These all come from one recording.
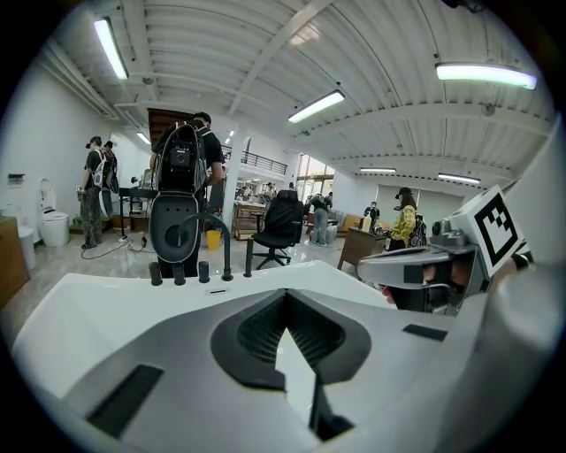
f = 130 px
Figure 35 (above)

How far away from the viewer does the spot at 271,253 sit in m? about 1.82 meters
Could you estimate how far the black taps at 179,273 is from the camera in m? about 0.41 meters
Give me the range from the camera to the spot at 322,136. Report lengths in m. about 2.59 meters
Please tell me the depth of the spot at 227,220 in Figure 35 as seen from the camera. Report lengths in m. about 2.84 meters
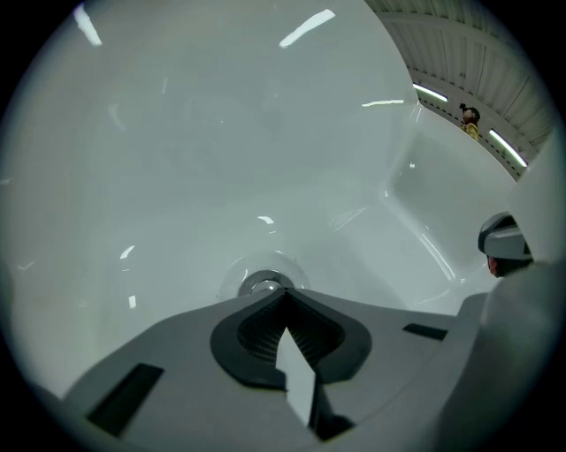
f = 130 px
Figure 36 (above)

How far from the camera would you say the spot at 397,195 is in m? about 0.41 meters
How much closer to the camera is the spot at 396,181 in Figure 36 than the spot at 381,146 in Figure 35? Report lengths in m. 2.14 meters
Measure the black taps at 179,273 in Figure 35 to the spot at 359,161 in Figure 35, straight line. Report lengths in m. about 4.80 meters
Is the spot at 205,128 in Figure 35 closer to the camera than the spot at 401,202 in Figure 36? no
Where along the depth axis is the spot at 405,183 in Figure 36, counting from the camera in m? about 0.39 meters
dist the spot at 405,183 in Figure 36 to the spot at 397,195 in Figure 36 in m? about 0.05 meters
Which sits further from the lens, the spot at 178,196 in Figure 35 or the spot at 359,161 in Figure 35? the spot at 359,161 in Figure 35
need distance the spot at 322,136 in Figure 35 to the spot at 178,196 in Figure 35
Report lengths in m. about 3.03 meters
